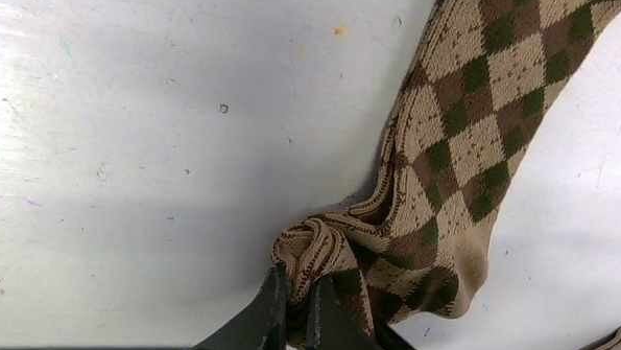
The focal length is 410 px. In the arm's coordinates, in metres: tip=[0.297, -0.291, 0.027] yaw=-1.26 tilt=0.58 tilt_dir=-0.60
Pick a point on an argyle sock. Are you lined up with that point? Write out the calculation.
Argyle sock: pixel (504, 42)
Going straight down, the gripper lands at: (286, 254)
Offset right in the picture ≈ 0.082 m
Offset up in the picture ≈ 0.076 m
Picture right, in the arm's axes = (cos(yaw), sin(yaw)) = (cos(-1.26), sin(-1.26)) = (0.306, -0.952)
Picture up, in the arm's axes = (-sin(yaw), cos(yaw)) = (0.952, 0.306)
Move = offset right * picture right + offset up * picture up = 0.082 * (0.306, -0.952) + 0.076 * (0.952, 0.306) = (0.097, -0.055) m
New position = tip + move = (0.297, -0.291) + (0.097, -0.055) = (0.394, -0.346) m
Distance to move = sqrt(0.097^2 + (-0.055)^2) = 0.112 m
Lined up (within 0.02 m)? 0.112 >= 0.02, so no
